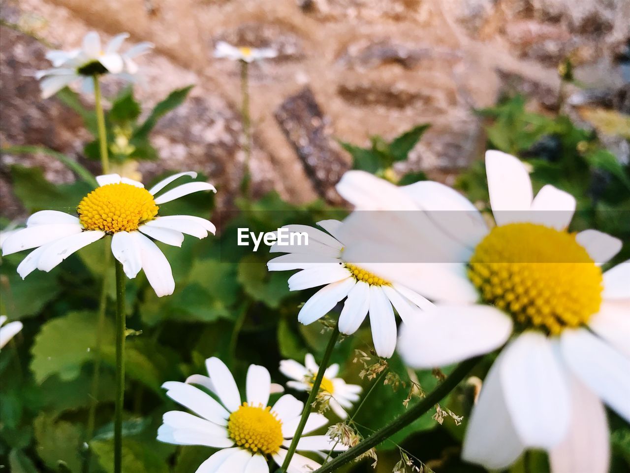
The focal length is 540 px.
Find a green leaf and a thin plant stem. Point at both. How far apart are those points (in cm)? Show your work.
Green leaf: pixel (66, 346), depth ~ 17.3 cm
Thin plant stem: pixel (245, 125), depth ~ 26.2 cm
Gap in the image plane ~ 10.0 cm
Depth gap = 26.2 - 17.3 = 8.9 cm
Total distance = sqrt(gap in the image plane**2 + depth gap**2) = sqrt(10.0**2 + 8.9**2) = 13.4 cm
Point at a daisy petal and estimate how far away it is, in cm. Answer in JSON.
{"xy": [535, 391], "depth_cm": 6.6}
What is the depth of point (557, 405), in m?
0.065
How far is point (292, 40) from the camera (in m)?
0.295
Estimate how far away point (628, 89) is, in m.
0.360
